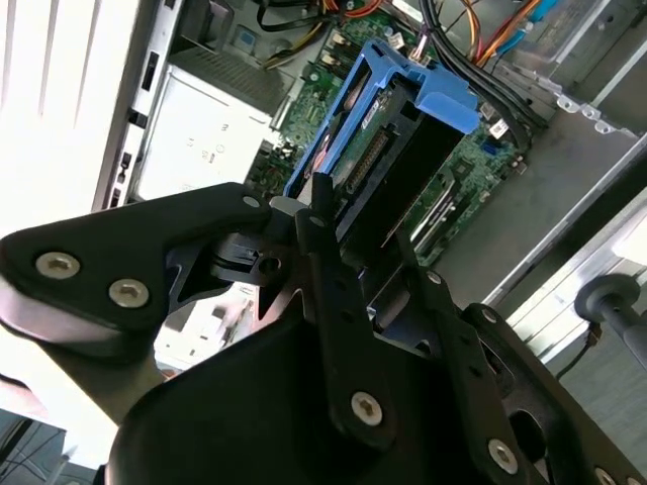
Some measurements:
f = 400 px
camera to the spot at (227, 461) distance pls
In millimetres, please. Its depth is about 56 mm.
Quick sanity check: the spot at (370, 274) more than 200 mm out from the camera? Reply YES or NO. NO.
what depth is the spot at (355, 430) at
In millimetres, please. 61 mm or so.
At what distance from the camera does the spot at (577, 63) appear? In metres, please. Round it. Around 0.39 m.
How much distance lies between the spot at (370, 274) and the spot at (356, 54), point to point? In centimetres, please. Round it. About 31 cm, straight-line.
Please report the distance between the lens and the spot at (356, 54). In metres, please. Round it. Approximately 0.39 m.
